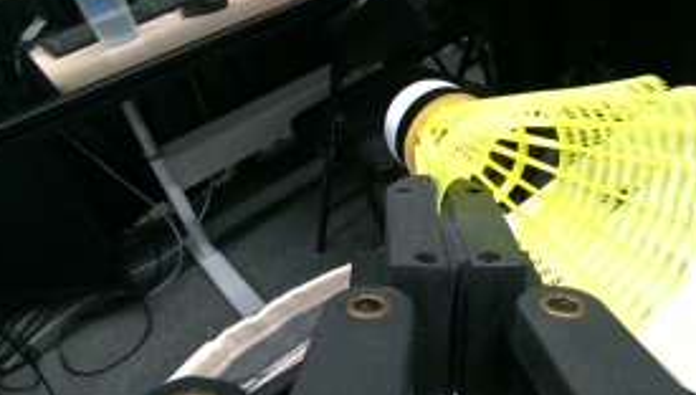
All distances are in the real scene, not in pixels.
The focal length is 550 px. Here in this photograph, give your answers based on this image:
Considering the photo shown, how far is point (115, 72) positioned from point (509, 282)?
105.6 centimetres

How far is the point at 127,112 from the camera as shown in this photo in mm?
1482

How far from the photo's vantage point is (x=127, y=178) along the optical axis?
182.8 cm

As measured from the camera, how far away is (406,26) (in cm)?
110.2

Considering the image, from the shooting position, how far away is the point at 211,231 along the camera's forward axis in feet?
6.341

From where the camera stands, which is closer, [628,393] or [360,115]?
[628,393]

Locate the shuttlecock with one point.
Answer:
(568, 178)

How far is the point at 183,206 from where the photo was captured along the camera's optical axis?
1.653 meters

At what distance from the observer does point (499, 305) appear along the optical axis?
3.21 inches

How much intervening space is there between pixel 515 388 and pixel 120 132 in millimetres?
1845

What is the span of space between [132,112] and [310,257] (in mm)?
624

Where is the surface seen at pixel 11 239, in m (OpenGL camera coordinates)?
(-0.891, -0.113, -1.527)

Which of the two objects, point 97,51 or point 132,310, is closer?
point 97,51

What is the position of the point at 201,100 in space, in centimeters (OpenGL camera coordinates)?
(-44.7, 29.9, -174.9)

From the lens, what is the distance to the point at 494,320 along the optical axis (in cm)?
8.2

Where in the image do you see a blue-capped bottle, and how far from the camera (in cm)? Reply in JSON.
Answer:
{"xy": [102, 3], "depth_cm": 114.7}

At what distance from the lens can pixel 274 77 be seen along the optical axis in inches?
76.37

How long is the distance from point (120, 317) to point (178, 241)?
0.319 meters

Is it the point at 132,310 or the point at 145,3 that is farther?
the point at 132,310
